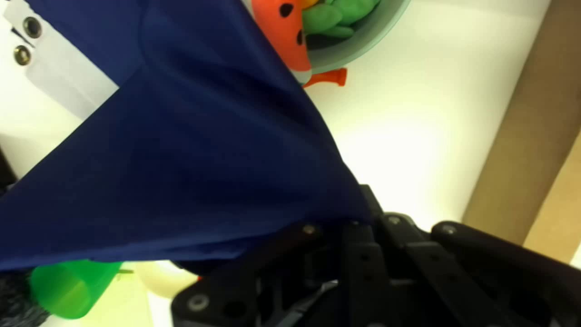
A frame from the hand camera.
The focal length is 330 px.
Query: What's the range from the camera to the spot at pixel x=209, y=294?
Options: 32.6 centimeters | 62.2 centimeters | 17.1 centimeters | 8.9 centimeters
Result: 8.9 centimeters
Query: the depth at the spot at pixel x=298, y=307?
Options: 11.5 centimeters | 23.9 centimeters
Result: 11.5 centimeters
Query: What distance separates the watermelon at x=282, y=31 from the camera?
Options: 48.1 centimeters | 32.4 centimeters | 21.8 centimeters | 71.4 centimeters
Result: 21.8 centimeters
